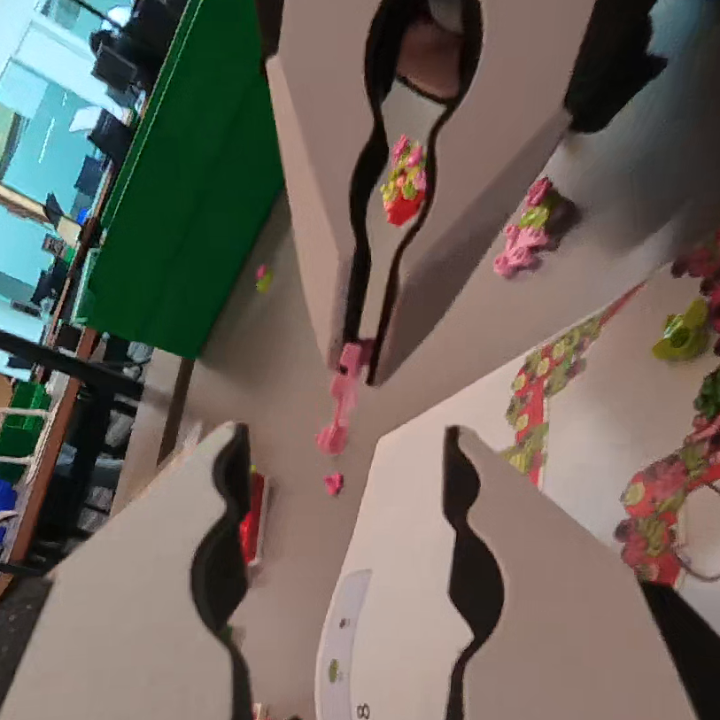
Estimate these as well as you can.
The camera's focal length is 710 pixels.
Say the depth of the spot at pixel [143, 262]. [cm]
I'd estimate 57.2 cm.
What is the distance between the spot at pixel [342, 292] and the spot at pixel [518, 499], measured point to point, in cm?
They're about 6.3 cm apart.
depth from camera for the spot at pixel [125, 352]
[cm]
Depth: 213.7 cm.
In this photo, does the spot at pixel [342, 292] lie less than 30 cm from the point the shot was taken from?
yes
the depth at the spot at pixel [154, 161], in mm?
I'd estimate 548 mm.
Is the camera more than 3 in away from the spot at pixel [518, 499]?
yes
